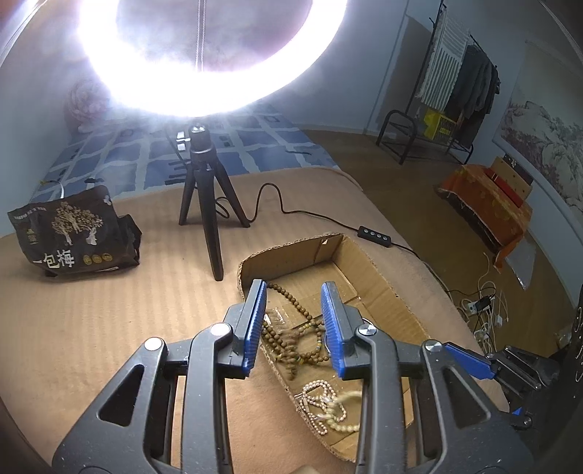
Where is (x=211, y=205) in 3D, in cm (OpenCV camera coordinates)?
(-10.0, -3.0, 26.6)

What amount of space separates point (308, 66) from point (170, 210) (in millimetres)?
340

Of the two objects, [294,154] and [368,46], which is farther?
[368,46]

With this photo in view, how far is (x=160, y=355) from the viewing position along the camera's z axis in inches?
2.22

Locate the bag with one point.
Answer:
(73, 233)

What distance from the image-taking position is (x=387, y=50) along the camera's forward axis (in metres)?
1.328

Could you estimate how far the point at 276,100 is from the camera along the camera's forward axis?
1428 millimetres

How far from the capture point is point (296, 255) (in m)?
0.307

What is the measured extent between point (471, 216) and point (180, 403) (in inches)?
68.37

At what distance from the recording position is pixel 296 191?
48.5 cm

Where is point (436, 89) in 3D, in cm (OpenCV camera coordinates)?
(119.5, -116.0, 130.2)

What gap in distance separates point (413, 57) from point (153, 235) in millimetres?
2418

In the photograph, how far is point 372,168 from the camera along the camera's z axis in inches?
56.23

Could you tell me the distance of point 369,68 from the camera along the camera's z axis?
1.434m

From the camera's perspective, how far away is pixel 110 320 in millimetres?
213

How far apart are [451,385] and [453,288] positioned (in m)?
1.031

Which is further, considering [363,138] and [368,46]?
[363,138]
